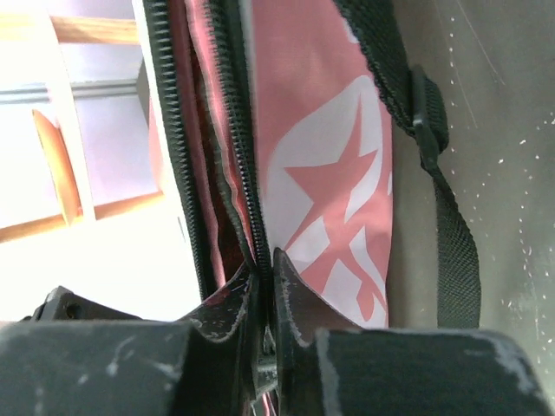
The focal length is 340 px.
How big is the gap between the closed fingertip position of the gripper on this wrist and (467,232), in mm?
154

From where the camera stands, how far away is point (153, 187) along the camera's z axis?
0.831m

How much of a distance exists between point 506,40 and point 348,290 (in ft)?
0.590

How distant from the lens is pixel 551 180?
7.34 inches

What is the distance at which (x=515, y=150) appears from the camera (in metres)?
0.197

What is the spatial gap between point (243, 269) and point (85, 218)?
0.539 meters

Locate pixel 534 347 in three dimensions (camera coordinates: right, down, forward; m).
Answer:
(0.165, 0.088, 0.216)

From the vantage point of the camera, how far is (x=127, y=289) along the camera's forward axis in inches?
30.45

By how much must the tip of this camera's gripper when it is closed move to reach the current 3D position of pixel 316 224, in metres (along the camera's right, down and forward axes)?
(0.027, -0.012, 0.053)

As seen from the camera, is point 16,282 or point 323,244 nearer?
point 323,244

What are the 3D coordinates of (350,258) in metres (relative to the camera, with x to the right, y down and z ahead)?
(0.052, 0.034, 0.241)

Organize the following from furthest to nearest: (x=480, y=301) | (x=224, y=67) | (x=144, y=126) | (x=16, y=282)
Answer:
(x=144, y=126)
(x=16, y=282)
(x=480, y=301)
(x=224, y=67)

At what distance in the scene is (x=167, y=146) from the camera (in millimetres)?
103

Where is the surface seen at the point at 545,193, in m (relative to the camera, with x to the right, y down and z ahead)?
(0.152, -0.010, 0.190)

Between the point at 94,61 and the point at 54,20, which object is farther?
the point at 94,61

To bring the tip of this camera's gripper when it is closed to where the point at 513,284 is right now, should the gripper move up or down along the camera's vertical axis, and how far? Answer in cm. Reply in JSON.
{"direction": "down", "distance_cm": 2.7}

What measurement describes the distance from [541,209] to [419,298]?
0.120 m

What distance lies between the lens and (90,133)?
0.778 metres

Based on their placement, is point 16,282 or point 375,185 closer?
point 375,185

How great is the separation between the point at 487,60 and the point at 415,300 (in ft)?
0.612

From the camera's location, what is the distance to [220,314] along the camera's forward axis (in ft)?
0.264

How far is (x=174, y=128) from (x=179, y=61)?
19mm

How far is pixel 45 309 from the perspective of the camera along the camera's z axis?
154 millimetres

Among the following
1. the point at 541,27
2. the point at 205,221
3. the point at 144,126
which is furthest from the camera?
the point at 144,126

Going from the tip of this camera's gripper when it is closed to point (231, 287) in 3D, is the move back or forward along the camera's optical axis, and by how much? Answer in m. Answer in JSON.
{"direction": "back", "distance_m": 0.049}

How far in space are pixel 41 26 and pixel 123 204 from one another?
1.239ft

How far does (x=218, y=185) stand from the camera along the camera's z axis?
0.113 meters
